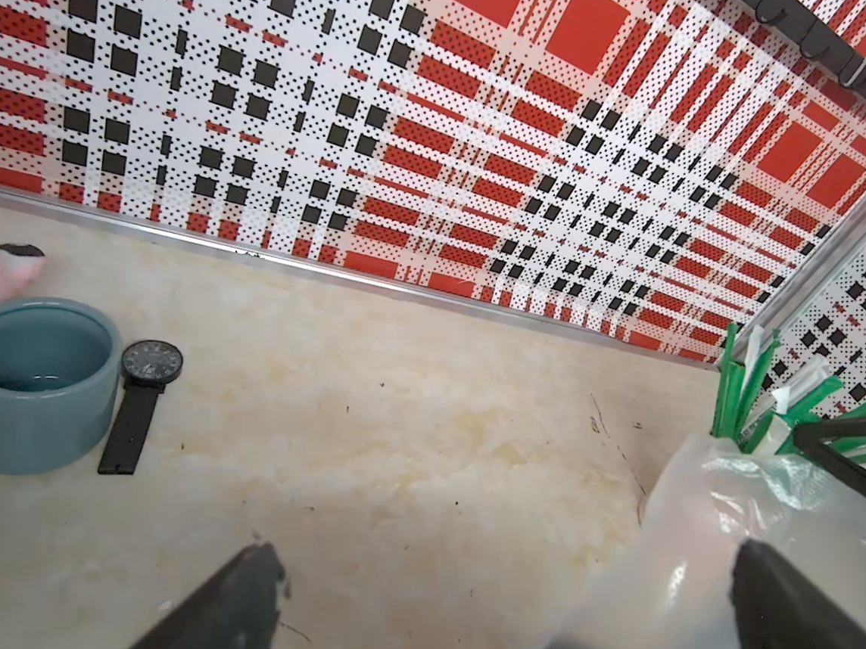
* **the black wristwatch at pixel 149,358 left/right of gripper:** left
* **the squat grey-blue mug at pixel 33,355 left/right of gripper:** left
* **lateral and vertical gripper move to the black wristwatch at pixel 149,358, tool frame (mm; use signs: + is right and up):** [-275, -140]
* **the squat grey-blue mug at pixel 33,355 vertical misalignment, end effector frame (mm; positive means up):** -97
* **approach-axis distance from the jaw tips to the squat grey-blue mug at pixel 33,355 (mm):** 208
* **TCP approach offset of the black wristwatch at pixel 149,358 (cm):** 26.7
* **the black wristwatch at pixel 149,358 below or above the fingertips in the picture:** above
